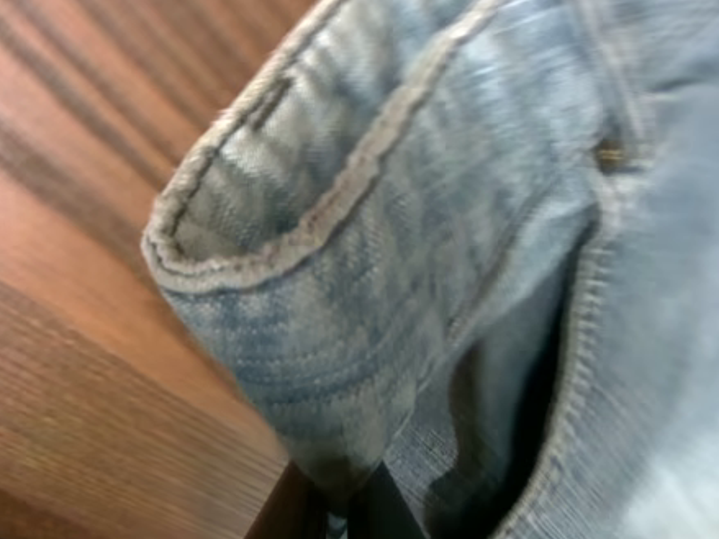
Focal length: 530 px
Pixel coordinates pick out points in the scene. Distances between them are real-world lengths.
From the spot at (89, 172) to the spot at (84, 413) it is 74 mm.
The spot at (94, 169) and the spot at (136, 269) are 28 mm apart.
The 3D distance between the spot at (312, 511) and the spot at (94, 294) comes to 100 mm.
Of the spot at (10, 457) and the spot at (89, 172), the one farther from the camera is the spot at (10, 457).
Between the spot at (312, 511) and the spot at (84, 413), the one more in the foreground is the spot at (312, 511).
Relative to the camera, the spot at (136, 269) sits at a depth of 139 mm.
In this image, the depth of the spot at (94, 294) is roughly 140 mm.
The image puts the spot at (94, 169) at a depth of 127 mm.
